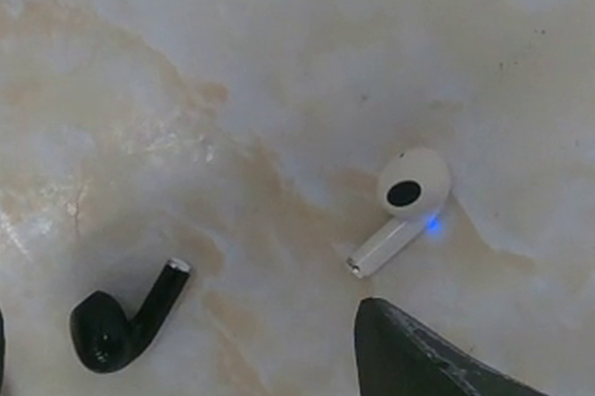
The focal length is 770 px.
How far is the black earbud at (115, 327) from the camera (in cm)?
17.2
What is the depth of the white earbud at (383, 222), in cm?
17.1
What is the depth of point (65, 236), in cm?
18.1
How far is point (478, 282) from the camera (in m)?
0.176
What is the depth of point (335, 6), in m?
0.171
